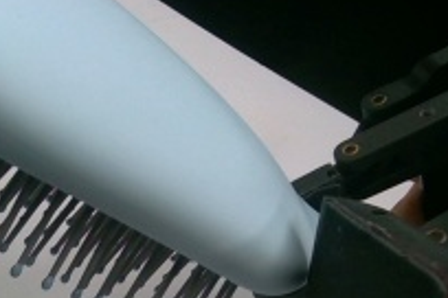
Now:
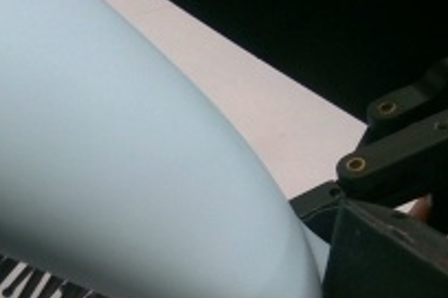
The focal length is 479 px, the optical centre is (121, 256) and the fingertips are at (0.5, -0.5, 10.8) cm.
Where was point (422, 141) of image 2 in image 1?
[409, 127]
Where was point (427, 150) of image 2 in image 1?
[413, 134]
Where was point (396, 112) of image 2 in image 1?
[386, 103]
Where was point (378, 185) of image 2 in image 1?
[372, 166]
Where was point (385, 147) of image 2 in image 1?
[376, 134]
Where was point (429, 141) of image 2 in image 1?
[415, 127]
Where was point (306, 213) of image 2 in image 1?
[306, 191]
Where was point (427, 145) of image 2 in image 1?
[413, 130]
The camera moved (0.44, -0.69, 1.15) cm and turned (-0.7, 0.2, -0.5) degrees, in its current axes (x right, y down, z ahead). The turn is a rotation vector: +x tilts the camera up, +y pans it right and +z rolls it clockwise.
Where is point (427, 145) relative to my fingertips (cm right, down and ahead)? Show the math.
Same point in image 1: (413, 130)
Lens distortion: small, but the point shifts too little to triangulate reliably
Depth ≈ 12.4 cm
Right of the camera = (x - centre x) · depth / focal length = (427 - 121) · 12.4 / 479 = 7.9 cm
Down from the camera = (y - centre y) · depth / focal length = (145 - 256) · 12.4 / 479 = -2.9 cm
Offset = (right, down, depth) - fingertips = (7.9, -2.9, 12.4) - (0.5, -0.5, 10.8) = (7.4, -2.4, 1.6) cm
Between the fingers? no
